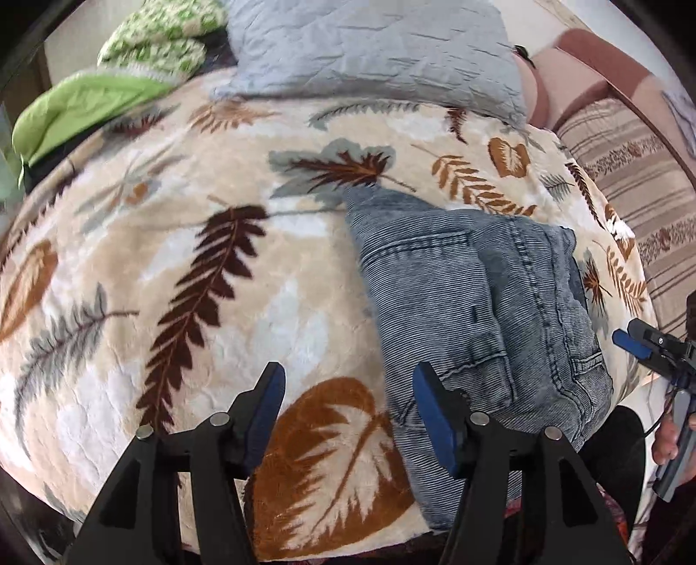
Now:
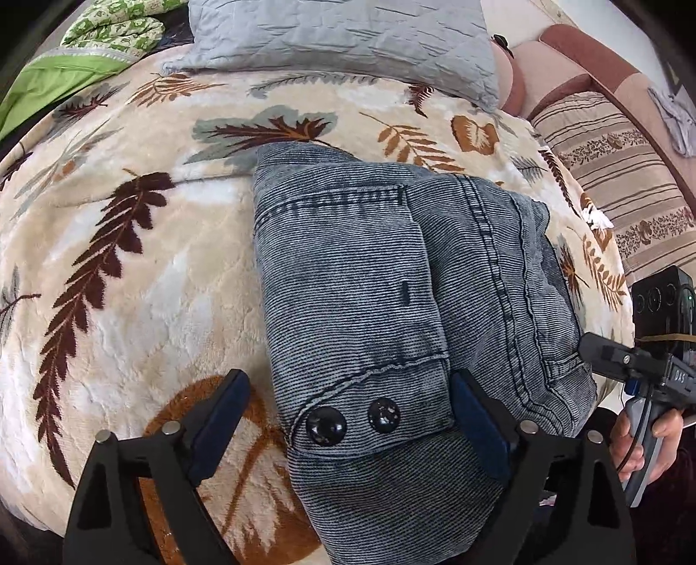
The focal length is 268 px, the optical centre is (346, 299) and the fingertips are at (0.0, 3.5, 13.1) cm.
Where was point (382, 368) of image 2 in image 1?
[459, 368]
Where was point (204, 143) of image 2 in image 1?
[283, 176]
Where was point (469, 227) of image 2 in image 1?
[515, 259]
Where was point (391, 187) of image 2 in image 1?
[461, 233]
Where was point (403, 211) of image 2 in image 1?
[470, 251]
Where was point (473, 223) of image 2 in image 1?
[518, 256]
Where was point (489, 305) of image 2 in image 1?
[533, 315]
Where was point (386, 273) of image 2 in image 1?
[461, 301]
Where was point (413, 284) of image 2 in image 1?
[479, 307]
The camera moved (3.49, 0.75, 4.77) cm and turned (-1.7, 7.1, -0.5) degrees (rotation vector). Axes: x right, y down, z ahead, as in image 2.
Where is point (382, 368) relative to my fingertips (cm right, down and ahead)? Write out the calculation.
Match in image 1: (459, 368)
Lens distortion: too large to triangulate
Depth ≈ 9.8 cm
Right of the camera = (x - centre x) * depth / focal length = (382 - 346) * 9.8 / 268 = 1.3 cm
Down from the camera = (y - centre y) * depth / focal length = (368 - 299) * 9.8 / 268 = 2.5 cm
From the fingertips = (right, down, depth) - fingertips = (1.3, 2.5, 9.8) - (0.0, 3.5, 13.1) = (1.3, -1.0, -3.3) cm
Would the fingertips close on that exact spot? maybe
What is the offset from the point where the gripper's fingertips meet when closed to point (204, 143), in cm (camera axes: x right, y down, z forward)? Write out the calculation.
Match in image 1: (283, 176)
Lens distortion: too large to triangulate
Depth ≈ 18.2 cm
Right of the camera ≈ -12.6 cm
Down from the camera ≈ -13.8 cm
From the fingertips = (right, down, depth) - fingertips = (-12.6, -13.8, 18.2) - (0.0, 3.5, 13.1) = (-12.6, -17.3, 5.1) cm
Would the fingertips close on that exact spot? no
